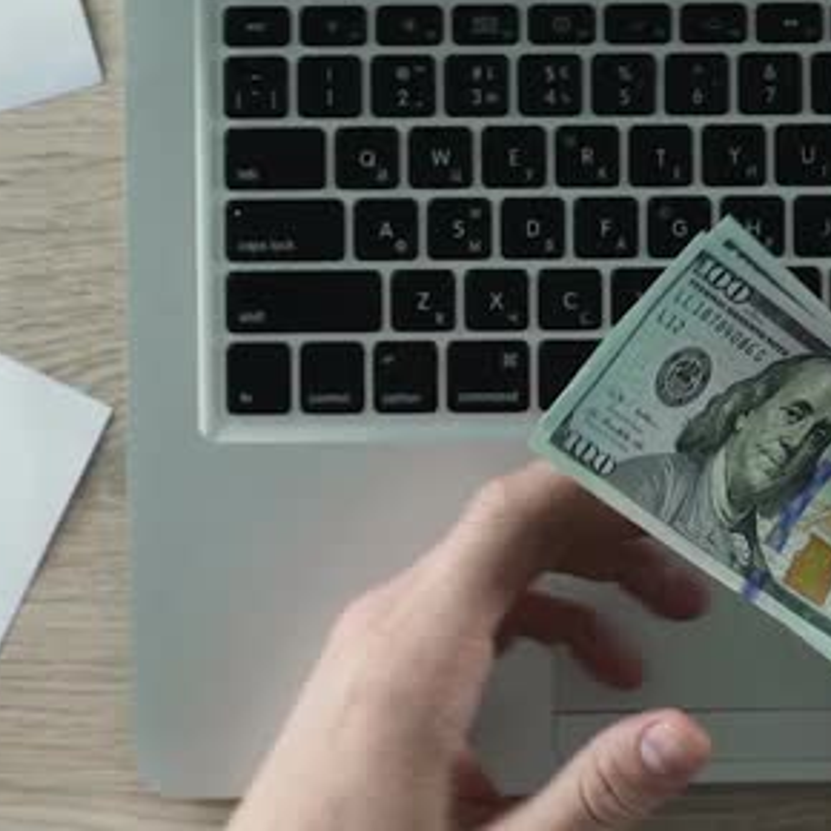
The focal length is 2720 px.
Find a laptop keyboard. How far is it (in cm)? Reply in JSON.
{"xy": [772, 127], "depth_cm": 70.3}
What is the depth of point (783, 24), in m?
0.704
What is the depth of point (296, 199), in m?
0.699
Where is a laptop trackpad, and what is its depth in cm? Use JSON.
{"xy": [712, 666], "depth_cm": 71.4}
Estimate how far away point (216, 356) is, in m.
0.702
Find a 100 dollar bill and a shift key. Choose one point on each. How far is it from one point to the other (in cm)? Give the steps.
100 dollar bill: pixel (789, 462), depth ≈ 67.4 cm
Shift key: pixel (305, 302), depth ≈ 69.8 cm
Difference across the image ≈ 12.9 cm
Depth difference = 69.8 - 67.4 = 2.4 cm
Straight-line distance = sqrt(difference across the image^2 + depth difference^2) = sqrt(12.9^2 + 2.4^2) = 13.1 cm
